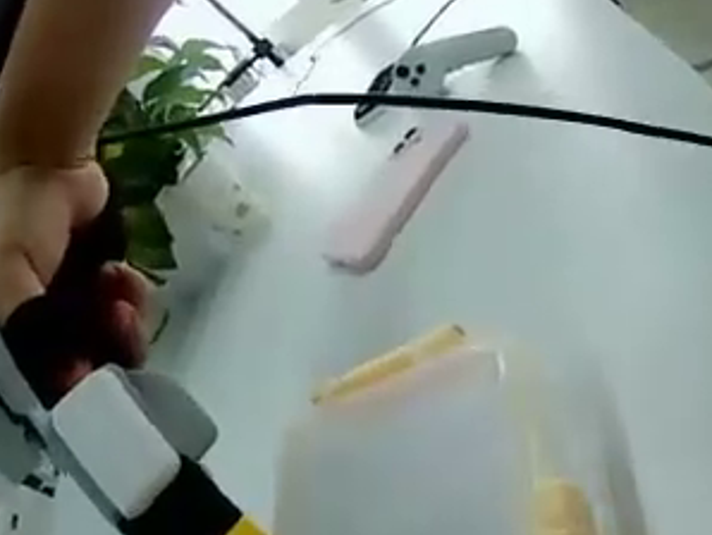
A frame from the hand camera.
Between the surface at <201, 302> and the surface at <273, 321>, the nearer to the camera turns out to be the surface at <273, 321>.
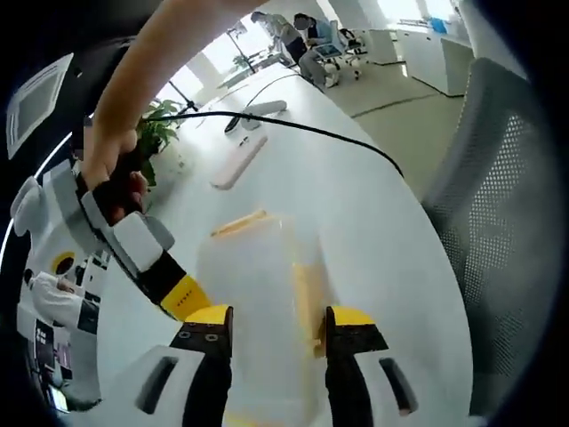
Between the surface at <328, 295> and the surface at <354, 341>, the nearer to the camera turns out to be the surface at <354, 341>.
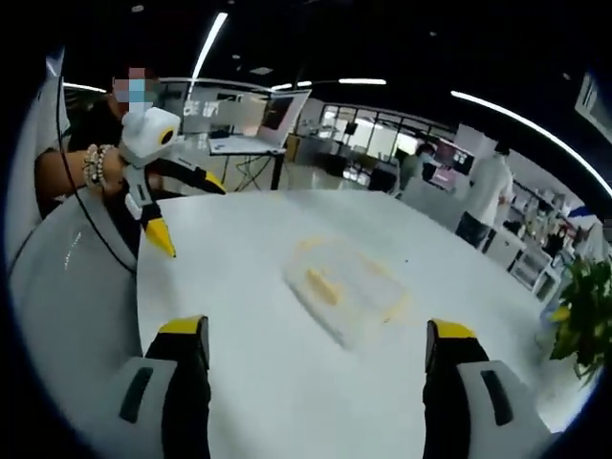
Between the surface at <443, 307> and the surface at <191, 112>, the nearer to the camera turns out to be the surface at <443, 307>.
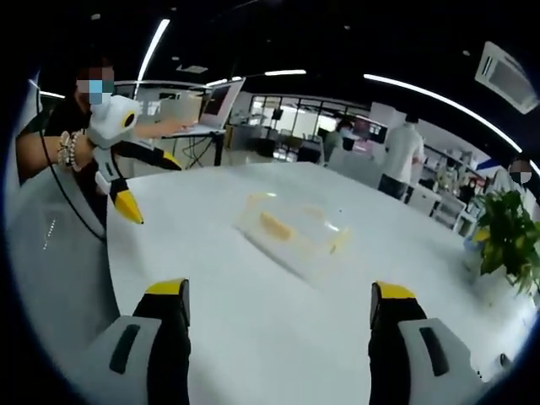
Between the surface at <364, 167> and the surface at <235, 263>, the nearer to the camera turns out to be the surface at <235, 263>.
